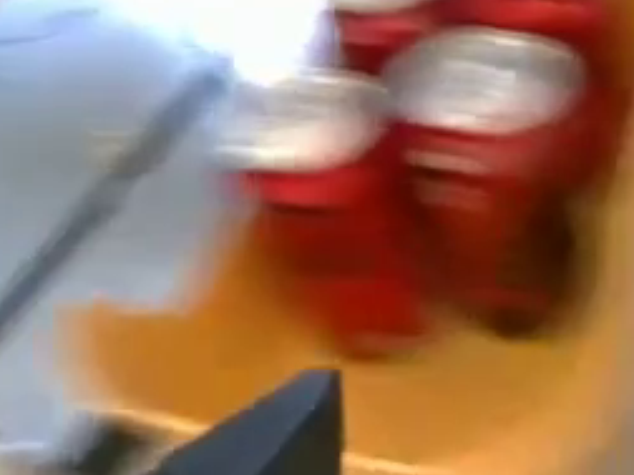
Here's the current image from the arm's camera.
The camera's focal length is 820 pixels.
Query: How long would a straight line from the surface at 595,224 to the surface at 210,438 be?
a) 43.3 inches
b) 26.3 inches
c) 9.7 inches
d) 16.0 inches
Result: c) 9.7 inches
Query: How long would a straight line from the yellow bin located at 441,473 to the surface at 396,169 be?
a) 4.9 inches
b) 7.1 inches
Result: a) 4.9 inches
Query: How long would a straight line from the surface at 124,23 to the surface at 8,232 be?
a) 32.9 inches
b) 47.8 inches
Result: a) 32.9 inches
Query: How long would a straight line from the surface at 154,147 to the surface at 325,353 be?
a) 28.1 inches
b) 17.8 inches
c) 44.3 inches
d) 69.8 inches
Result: d) 69.8 inches
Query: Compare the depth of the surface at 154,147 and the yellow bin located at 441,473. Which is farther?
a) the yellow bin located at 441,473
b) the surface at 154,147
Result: b) the surface at 154,147
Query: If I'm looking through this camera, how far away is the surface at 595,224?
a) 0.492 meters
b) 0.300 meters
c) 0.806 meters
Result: b) 0.300 meters
